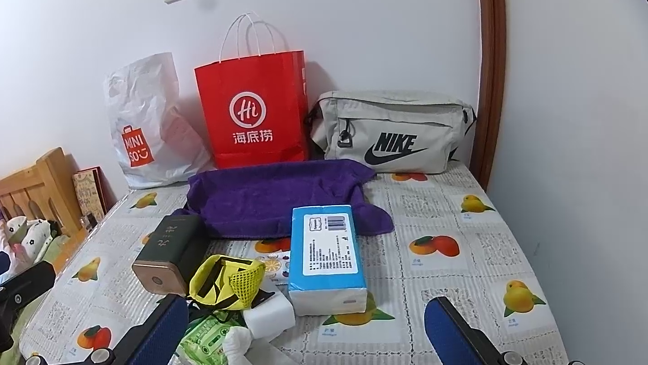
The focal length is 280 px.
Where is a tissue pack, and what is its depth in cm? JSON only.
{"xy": [327, 281], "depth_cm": 30.7}
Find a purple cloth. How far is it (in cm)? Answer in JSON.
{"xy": [246, 202], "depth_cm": 55.4}
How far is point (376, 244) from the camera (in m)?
0.435
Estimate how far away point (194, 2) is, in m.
0.525
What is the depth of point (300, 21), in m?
0.559
